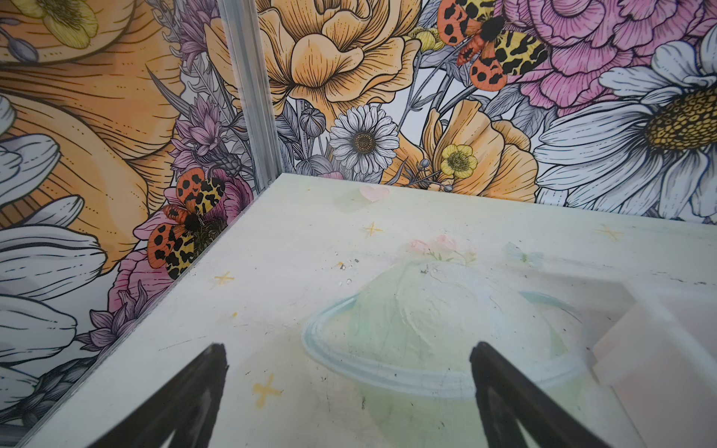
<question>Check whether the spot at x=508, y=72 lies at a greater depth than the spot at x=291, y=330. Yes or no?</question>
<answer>yes</answer>
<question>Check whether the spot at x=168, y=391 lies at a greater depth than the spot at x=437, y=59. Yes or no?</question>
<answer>no</answer>
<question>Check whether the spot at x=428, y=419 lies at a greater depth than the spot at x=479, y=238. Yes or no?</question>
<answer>no</answer>
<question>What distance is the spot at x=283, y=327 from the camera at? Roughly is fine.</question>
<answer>0.24 m</answer>
